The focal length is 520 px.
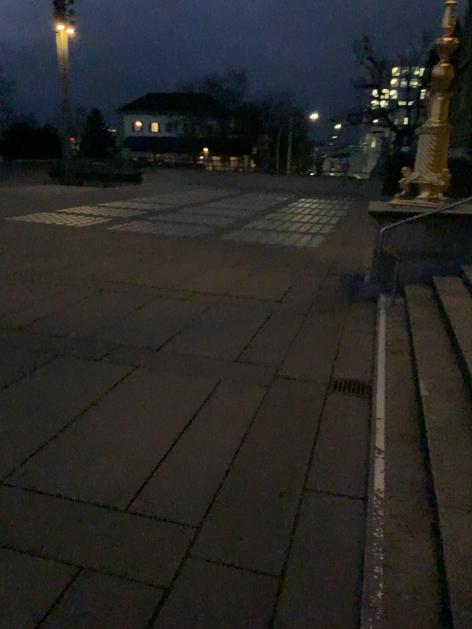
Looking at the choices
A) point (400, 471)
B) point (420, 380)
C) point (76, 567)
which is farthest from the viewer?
point (420, 380)

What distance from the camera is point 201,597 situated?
7.00 feet

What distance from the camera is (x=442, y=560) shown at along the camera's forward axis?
84.4 inches

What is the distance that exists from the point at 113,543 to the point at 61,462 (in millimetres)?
765

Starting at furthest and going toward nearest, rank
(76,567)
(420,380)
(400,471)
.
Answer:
(420,380) → (400,471) → (76,567)

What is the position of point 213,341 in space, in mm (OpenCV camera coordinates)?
(-201, 323, 4977)

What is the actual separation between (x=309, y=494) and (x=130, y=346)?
246 cm

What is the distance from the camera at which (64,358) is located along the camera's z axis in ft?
14.6

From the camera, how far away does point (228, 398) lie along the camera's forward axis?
12.8 ft

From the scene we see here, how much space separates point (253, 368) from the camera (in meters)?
4.45

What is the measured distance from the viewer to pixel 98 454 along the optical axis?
310 cm

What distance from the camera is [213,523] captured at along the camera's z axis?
8.43ft

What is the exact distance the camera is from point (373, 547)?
2.31 m

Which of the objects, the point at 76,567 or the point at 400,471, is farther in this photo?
the point at 400,471

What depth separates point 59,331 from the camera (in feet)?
16.3

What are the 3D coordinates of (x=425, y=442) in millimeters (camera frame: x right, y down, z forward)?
(1090, 772, 3000)

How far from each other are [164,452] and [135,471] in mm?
255

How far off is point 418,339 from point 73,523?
10.5ft

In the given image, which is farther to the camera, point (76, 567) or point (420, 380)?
point (420, 380)

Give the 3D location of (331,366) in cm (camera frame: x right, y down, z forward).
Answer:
(84, 51, 457)

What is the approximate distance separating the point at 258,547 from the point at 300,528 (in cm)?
25

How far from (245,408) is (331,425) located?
2.03 ft
